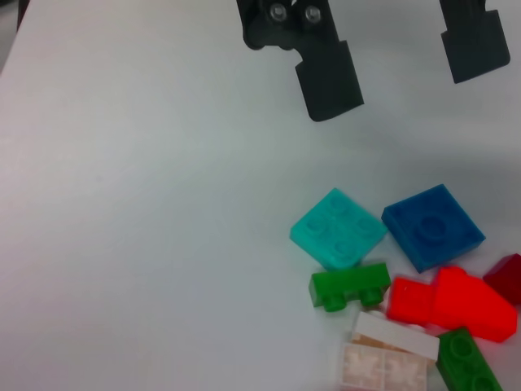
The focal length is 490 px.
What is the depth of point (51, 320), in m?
0.207
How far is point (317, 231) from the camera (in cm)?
21.7
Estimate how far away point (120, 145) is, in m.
0.255
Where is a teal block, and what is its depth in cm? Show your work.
Position in the image: (337, 232)
Opposite edges: (313, 207), (362, 256)
Size in the image = √((362 − 313)² + (256 − 207)²) = 69 px
Real size ≈ 3.1 cm
Depth = focal length × real size / size in the image = 490 × 3.1 / 69 = 22.0 cm
